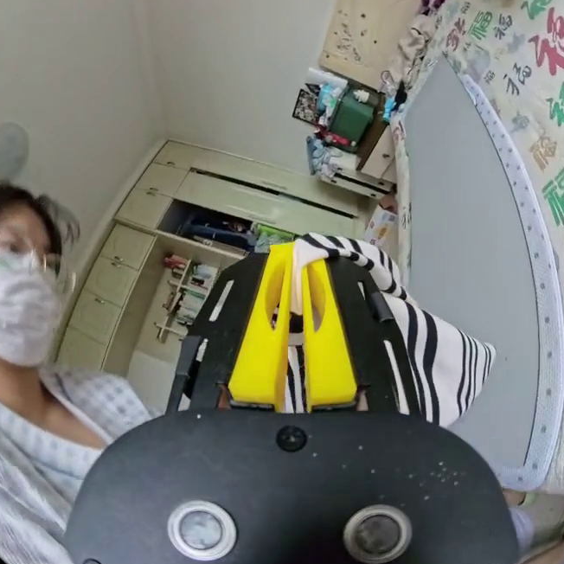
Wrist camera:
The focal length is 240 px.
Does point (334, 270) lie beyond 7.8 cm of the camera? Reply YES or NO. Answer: YES
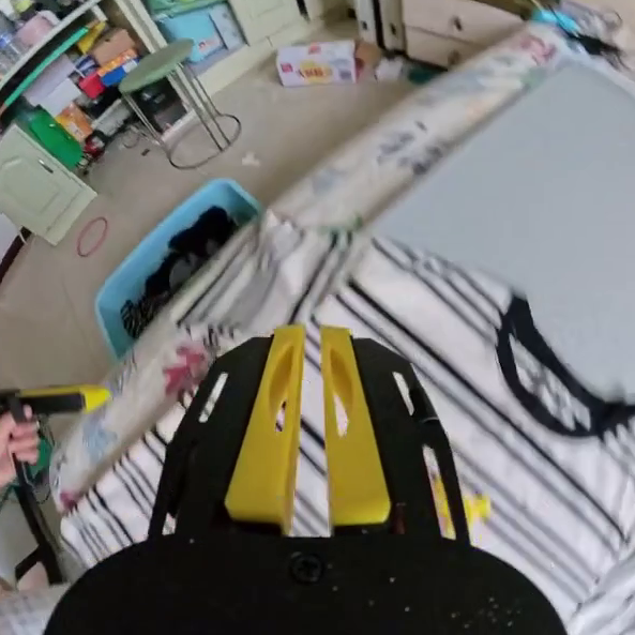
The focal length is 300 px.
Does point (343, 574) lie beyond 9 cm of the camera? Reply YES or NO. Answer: NO
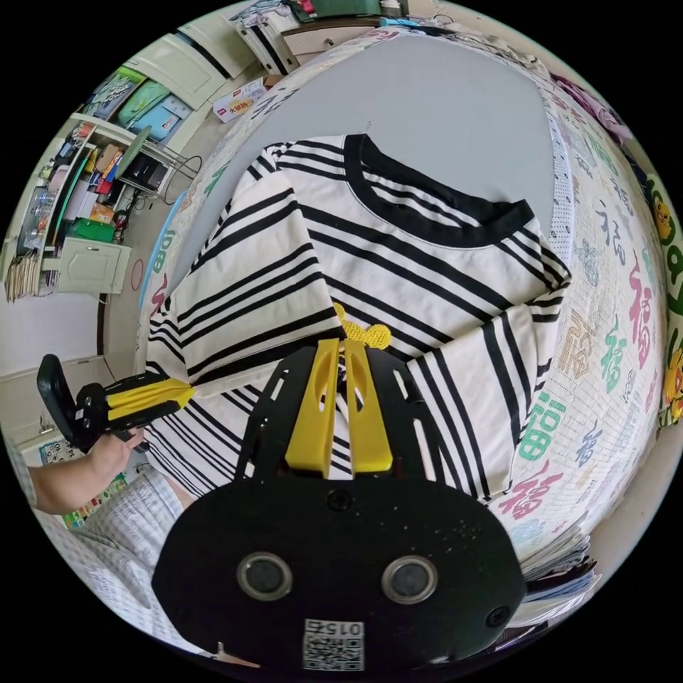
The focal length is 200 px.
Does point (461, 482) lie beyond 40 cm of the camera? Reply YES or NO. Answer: NO
